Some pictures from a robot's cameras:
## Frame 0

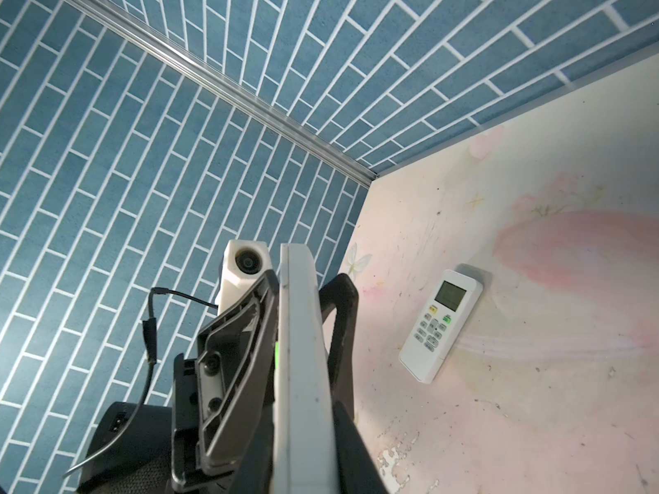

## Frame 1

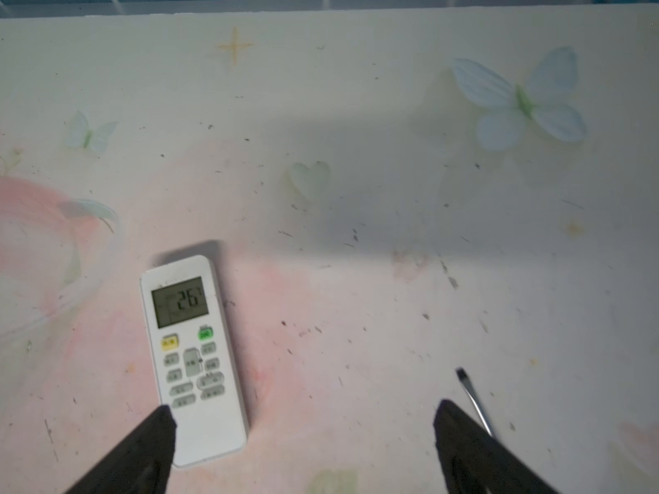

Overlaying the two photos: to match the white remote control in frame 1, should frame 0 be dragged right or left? left
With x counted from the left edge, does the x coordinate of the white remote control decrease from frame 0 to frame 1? yes
